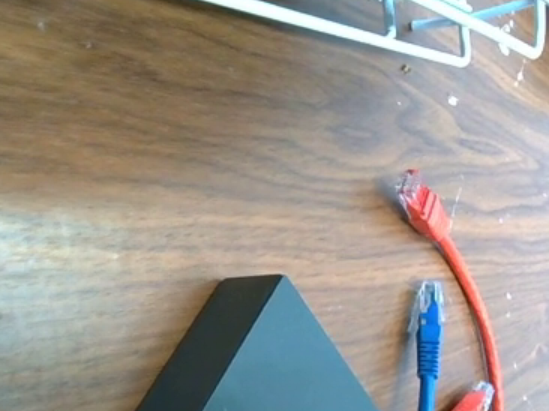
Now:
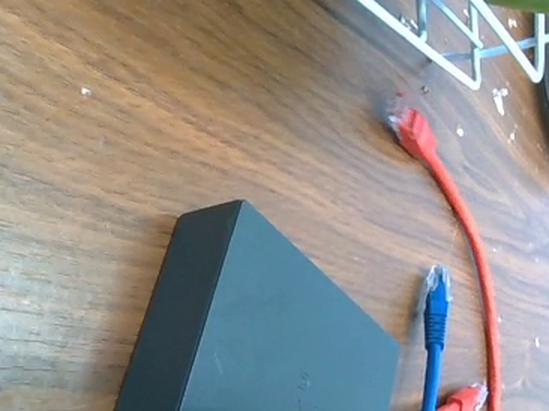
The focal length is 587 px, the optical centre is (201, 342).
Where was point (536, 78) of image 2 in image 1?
[534, 55]
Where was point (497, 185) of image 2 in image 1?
[502, 143]
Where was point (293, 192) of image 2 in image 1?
[246, 269]
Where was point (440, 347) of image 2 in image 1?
[433, 377]
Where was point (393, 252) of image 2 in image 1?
[376, 280]
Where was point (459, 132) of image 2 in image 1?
[452, 102]
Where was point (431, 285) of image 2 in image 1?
[422, 307]
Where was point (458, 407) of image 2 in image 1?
out of view
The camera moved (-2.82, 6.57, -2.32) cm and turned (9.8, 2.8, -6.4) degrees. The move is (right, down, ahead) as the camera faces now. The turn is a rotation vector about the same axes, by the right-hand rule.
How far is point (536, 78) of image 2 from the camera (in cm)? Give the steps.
Match in image 1: (534, 55)
Lens distortion: small
Corrected for the turn = (534, 55) rotated by (-9.8, -2.8, 6.4) degrees = (501, 209)
Shift in y = 209 - 78 = 131 px
Pixels from centre = 209 - 342 = -133 px
Depth = (focal length * move down - pixels from centre * move ahead) / shift = (587 * 6.57 - (-133) * (-2.32)) / 131 = (3856.59 - 308.56) / 131 = 3548.03 / 131 = 27.1 cm
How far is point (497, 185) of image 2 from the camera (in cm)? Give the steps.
Match in image 1: (502, 143)
Lens distortion: small
Corrected for the turn = (502, 143) rotated by (-9.8, -2.8, 6.4) degrees = (470, 284)
Shift in y = 284 - 185 = 99 px
Pixels from centre = 284 - 342 = -58 px
Depth = (focal length * move down - pixels from centre * move ahead) / shift = (587 * 6.57 - (-58) * (-2.32)) / 99 = (3856.59 - 134.56) / 99 = 3722.03 / 99 = 37.6 cm
